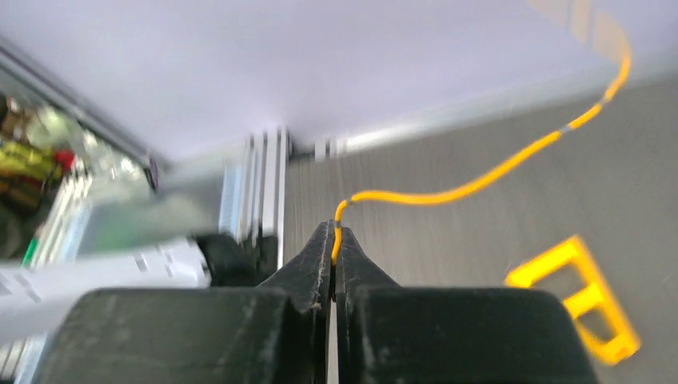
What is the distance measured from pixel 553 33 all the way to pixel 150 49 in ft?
1.965

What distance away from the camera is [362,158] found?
0.589 metres

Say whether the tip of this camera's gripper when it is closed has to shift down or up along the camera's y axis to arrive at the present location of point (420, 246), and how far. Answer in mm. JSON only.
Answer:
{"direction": "down", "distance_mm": 58}

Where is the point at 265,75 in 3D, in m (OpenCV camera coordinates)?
(-0.122, -0.190, 0.559)

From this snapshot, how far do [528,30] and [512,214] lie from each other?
0.276m

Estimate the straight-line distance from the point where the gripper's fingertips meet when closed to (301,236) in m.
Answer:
0.413

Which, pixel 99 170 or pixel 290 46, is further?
pixel 99 170

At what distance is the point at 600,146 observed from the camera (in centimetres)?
47.4

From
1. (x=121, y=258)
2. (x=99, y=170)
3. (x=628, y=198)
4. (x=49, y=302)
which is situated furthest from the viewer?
(x=99, y=170)

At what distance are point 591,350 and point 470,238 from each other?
17.4 centimetres

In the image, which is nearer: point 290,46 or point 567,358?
point 567,358

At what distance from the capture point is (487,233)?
0.467 meters

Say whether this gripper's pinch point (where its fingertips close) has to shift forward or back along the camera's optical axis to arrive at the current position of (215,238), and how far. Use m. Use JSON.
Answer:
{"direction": "forward", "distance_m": 0.285}

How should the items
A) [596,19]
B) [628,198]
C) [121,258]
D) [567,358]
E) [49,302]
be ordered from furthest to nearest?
[596,19] > [628,198] > [121,258] > [49,302] > [567,358]

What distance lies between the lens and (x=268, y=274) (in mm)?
527

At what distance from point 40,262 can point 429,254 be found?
786mm

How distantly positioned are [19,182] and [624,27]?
8.449ft

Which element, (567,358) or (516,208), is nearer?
(567,358)

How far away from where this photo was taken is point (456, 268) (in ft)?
1.502

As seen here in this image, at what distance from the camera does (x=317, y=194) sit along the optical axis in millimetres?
584

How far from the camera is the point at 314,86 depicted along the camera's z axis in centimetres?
58.2

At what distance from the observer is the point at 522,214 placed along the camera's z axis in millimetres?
464

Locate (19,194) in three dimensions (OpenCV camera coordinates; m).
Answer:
(-1.735, 0.009, 1.848)

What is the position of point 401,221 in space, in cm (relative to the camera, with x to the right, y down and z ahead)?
(9.0, 4.2, 51.4)

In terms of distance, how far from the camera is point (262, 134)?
26.80 inches

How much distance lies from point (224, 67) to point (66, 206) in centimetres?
53.8

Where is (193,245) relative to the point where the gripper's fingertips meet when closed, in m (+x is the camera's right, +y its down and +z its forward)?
(-0.173, 0.045, 0.260)
